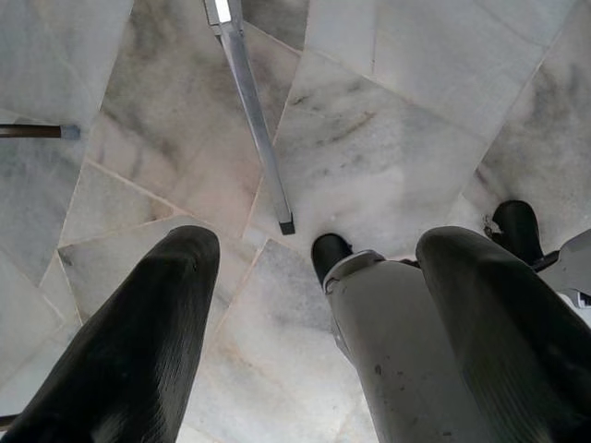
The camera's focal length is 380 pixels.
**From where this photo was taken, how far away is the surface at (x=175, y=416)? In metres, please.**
Roughly 0.073 m

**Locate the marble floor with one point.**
(x=388, y=149)

